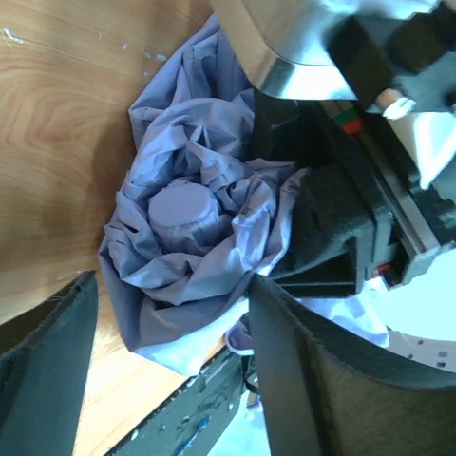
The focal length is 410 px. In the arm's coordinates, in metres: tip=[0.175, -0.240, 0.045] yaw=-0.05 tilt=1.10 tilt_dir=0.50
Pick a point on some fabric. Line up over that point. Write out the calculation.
Fabric: pixel (198, 227)
Spot straight below the gripper: (110, 260)
Offset right in the picture: about 0.003 m
Offset up in the picture: about 0.021 m
Picture right, in the arm's axes = (cos(yaw), sin(yaw)) = (cos(-0.05), sin(-0.05)) = (0.999, -0.050)
Picture up, in the arm's axes = (-sin(yaw), cos(yaw)) = (0.050, 0.999)
Move = offset right * picture right + offset up * picture up = 0.003 * (0.999, -0.050) + 0.021 * (0.050, 0.999) = (0.004, 0.021) m
Goal = tip + move = (0.175, -0.240) + (0.004, 0.021) = (0.179, -0.219) m
Length of the move = sqrt(0.004^2 + 0.021^2) = 0.021 m
Lined up already (within 0.02 m)? 0.021 >= 0.02, so no
